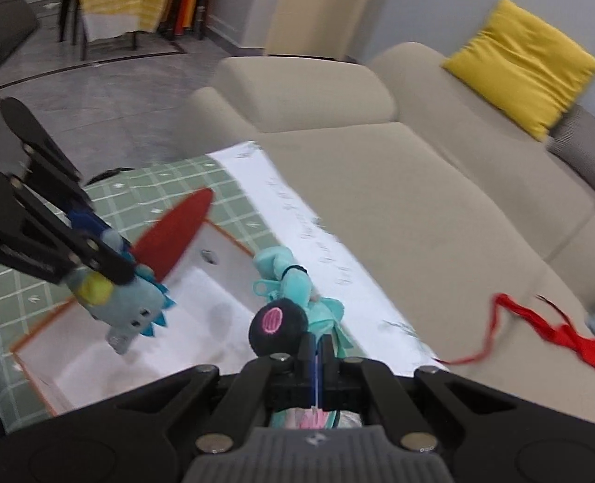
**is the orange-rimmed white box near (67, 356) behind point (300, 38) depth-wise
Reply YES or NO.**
NO

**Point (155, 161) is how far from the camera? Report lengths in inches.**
50.3 in

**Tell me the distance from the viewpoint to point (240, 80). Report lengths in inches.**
35.7 in

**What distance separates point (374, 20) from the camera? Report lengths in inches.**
95.5 in

